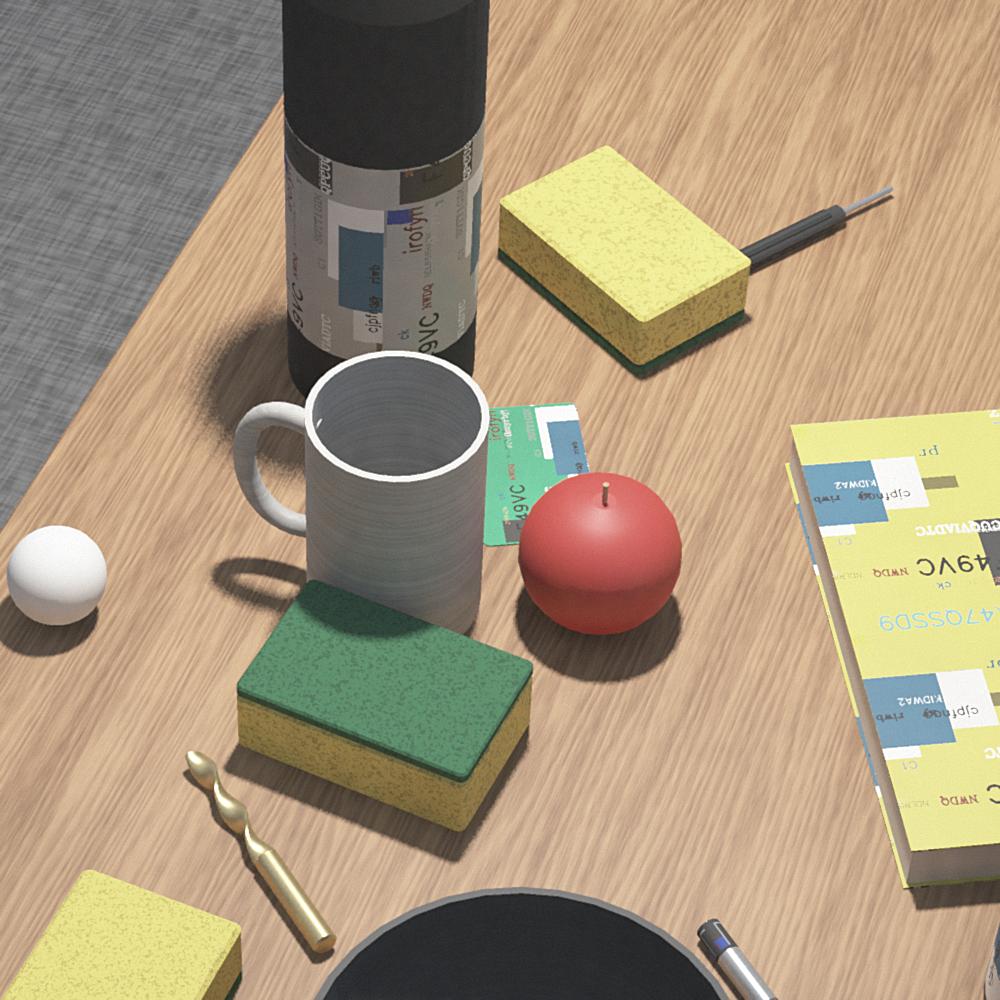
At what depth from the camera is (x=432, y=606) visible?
1349 millimetres

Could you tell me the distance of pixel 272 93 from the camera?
8.936ft

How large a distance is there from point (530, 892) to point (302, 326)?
34.3 cm

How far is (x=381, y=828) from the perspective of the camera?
1305 mm

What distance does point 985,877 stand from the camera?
129.8 cm

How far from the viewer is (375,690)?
51.38 inches

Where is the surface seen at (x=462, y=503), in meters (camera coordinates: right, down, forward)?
(-0.016, 0.001, 1.315)

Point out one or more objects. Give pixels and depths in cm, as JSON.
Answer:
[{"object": "sponge", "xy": [623, 259], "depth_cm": 149.3}, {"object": "mug", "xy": [382, 518], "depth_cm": 130.4}]

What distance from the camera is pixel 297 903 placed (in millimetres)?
1265

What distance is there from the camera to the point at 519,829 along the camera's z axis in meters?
1.307

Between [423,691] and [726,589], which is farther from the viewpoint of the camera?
[726,589]

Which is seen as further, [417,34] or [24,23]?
[24,23]

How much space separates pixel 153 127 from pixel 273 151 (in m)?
1.115

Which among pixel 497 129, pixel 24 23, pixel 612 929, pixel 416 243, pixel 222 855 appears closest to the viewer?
pixel 612 929

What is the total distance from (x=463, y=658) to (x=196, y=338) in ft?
0.867

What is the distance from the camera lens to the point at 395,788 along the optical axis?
51.25 inches

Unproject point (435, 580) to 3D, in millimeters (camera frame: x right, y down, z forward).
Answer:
(-27, 34, 1337)

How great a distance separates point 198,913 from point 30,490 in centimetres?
27.5
